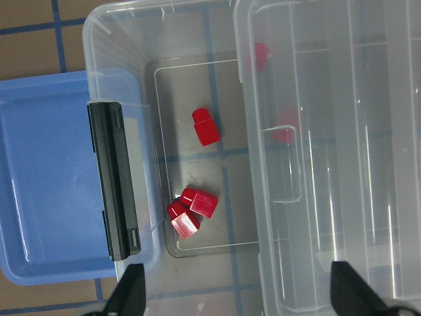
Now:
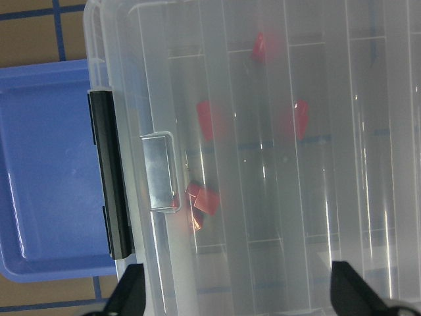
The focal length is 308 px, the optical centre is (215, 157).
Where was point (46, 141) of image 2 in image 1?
[48, 148]
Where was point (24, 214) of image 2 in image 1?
[27, 219]
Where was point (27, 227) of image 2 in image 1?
[30, 232]
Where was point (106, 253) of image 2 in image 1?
[106, 256]
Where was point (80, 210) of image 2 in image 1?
[81, 214]
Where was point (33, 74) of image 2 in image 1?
[36, 85]
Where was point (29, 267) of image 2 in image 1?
[33, 270]
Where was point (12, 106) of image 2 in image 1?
[15, 115]
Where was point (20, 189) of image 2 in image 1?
[24, 195]
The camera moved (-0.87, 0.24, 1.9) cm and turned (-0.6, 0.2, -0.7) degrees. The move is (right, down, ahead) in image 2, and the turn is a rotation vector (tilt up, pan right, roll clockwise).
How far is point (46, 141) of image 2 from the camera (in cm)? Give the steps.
Same point in image 1: (48, 148)
Lens distortion: small
With the camera's turn undone = (48, 148) rotated by (0.6, -0.2, 0.7) degrees = (47, 143)
Disparity in y = 143 − 141 = 2 px, too small to triangulate
Depth ≈ 49.1 cm
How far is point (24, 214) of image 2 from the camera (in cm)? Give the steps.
Same point in image 1: (27, 219)
Lens distortion: small
With the camera's turn undone = (27, 219) rotated by (0.6, -0.2, 0.7) degrees = (25, 213)
Disparity in x = 25 − 24 = 1 px, too small to triangulate
Depth ≈ 51.0 cm
